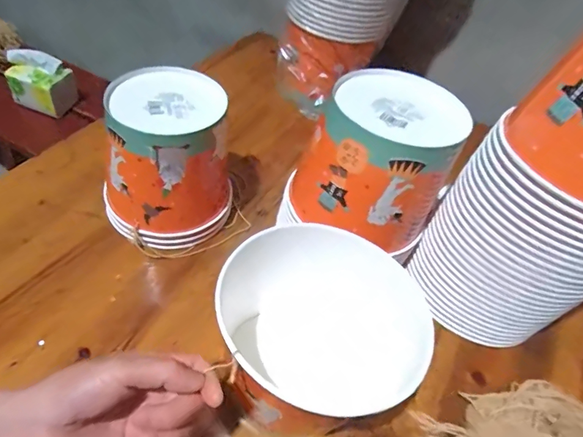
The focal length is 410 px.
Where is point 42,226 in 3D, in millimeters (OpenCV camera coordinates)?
(-314, 10, 469)

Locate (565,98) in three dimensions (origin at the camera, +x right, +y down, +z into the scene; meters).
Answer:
(0.203, -0.091, 0.360)

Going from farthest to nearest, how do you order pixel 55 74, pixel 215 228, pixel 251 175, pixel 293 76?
pixel 55 74 → pixel 293 76 → pixel 251 175 → pixel 215 228

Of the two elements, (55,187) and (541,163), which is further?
(55,187)

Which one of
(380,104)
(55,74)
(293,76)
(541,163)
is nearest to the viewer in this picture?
(541,163)

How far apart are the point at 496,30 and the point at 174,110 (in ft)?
2.155

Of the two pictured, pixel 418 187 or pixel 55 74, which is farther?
pixel 55 74

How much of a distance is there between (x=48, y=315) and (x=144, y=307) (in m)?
0.103

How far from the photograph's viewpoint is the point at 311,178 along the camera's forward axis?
0.459m

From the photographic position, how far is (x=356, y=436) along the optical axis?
0.390m

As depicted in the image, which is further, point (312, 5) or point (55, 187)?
point (312, 5)

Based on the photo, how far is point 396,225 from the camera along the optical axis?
1.453 feet

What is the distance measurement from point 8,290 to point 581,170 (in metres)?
0.550

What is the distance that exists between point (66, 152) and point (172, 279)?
254 mm

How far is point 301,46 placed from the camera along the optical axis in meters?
0.692

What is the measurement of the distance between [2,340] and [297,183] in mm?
363

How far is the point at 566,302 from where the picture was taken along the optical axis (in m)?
0.457

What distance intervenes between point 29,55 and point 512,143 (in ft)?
3.082

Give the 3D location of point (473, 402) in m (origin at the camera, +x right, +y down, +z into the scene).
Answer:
(0.173, 0.182, 0.434)

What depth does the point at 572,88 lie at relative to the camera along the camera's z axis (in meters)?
0.358

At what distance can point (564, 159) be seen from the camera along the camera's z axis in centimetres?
37.3

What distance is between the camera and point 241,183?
0.590 metres

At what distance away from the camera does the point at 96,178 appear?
20.67 inches
